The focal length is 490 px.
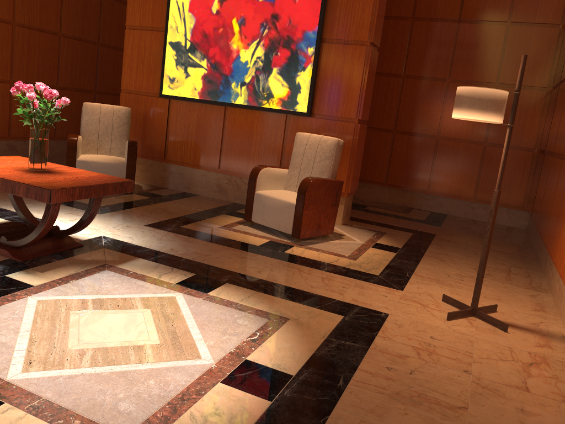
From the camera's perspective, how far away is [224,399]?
1.93m

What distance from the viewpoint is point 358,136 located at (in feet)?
17.1

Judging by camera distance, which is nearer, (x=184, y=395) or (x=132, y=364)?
(x=184, y=395)

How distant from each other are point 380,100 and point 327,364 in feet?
18.1

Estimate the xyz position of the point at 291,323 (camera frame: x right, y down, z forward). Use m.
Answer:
(0.05, 0.73, 2.72)

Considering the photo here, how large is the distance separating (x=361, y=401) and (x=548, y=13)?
20.1 feet

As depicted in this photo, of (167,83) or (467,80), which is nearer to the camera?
(167,83)

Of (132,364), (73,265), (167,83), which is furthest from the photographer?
(167,83)

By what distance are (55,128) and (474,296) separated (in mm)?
6880

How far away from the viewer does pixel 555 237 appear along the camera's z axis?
3.86 meters

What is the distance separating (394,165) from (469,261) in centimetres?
289

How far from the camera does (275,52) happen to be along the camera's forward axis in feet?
17.7

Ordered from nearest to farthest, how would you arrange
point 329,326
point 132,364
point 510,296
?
point 132,364 < point 329,326 < point 510,296

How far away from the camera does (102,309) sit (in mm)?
2585

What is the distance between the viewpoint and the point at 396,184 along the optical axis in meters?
7.25

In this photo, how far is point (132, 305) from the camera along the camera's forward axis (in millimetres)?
2685

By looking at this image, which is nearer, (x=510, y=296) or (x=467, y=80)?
(x=510, y=296)

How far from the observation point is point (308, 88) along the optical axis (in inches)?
208

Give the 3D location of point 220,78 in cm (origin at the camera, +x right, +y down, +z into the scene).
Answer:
(-72, -132, 569)

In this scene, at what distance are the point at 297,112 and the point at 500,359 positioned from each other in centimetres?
341

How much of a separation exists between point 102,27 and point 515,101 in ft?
23.8

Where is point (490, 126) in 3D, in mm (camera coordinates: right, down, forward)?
(2844, -904, 6675)

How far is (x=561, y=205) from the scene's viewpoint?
3875mm
